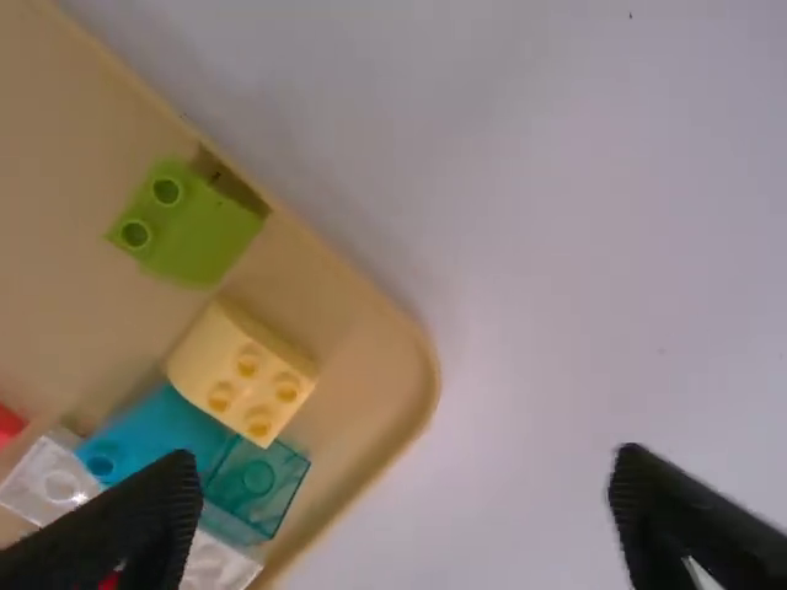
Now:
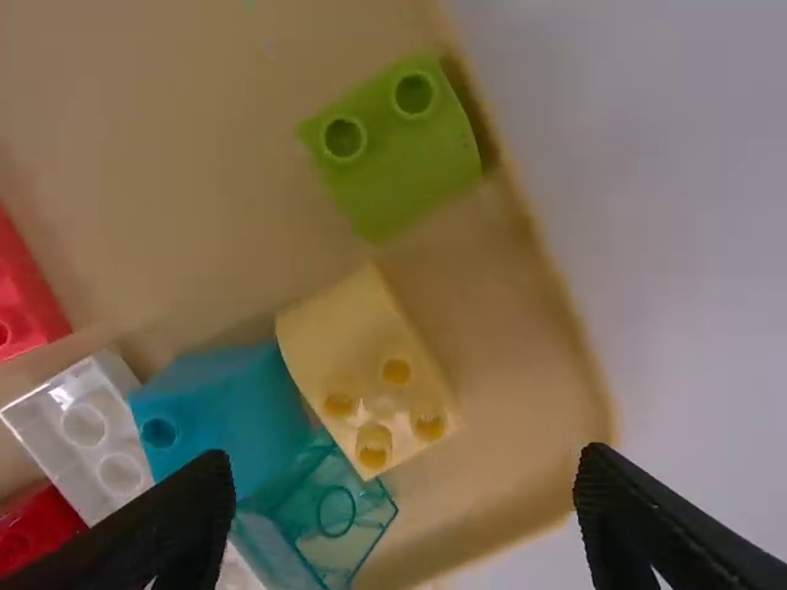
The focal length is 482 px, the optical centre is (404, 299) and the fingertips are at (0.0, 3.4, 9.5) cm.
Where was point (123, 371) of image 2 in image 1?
[70, 436]
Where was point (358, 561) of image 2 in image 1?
[285, 506]
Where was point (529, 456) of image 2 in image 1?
[387, 386]
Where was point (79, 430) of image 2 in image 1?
[59, 491]
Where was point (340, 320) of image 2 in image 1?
[204, 347]
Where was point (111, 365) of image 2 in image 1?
[61, 436]
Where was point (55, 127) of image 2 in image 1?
out of view
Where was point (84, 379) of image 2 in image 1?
[46, 454]
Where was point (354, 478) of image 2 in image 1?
[266, 451]
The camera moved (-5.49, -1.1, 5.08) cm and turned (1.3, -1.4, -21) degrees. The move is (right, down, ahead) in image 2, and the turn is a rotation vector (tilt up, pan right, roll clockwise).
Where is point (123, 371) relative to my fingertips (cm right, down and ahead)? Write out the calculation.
Match in image 1: (70, 436)
Lens distortion: small
With the camera's turn undone = (70, 436) rotated by (-1.3, 1.4, 21) degrees = (57, 320)
Shift in x = 57 - 123 = -66 px
Pixels from centre = 57 - 404 = -347 px
Depth = (focal length * move right - pixels from centre * move ahead) / shift = (482 * (-5.49) - (-347) * 5.08) / (-66) = (-2646.18 - (-1762.76)) / (-66) = -883.42 / (-66) = 13.4 cm
Right of the camera = (x - centre x) * depth / focal length = (123 - 404) * 13.4 / 482 = -7.8 cm
Down from the camera = (y - centre y) * depth / focal length = (371 - 299) * 13.4 / 482 = 2.0 cm
From the fingertips = (right, down, depth) - fingertips = (-7.8, 2.0, 13.4) - (0.0, 3.4, 9.5) = (-7.8, -1.4, 3.9) cm
Would the fingertips close on that exact spot? no
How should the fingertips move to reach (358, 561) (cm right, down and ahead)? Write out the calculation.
Match in image 1: (285, 506)
Lens distortion: small
With the camera's turn undone = (285, 506) rotated by (-1.3, 1.4, 21) degrees = (228, 463)
Shift in x = 228 - 358 = -130 px
Pixels from centre = 228 - 404 = -176 px
Depth = (focal length * move right - pixels from centre * move ahead) / shift = (482 * (-5.49) - (-176) * 5.08) / (-130) = (-2646.18 - (-894.08)) / (-130) = -1752.1 / (-130) = 13.5 cm
Right of the camera = (x - centre x) * depth / focal length = (358 - 404) * 13.5 / 482 = -1.3 cm
Down from the camera = (y - centre y) * depth / focal length = (561 - 299) * 13.5 / 482 = 7.3 cm
From the fingertips = (right, down, depth) - fingertips = (-1.3, 7.3, 13.5) - (0.0, 3.4, 9.5) = (-1.3, 3.9, 4.0) cm
Would the fingertips close on that exact spot? no
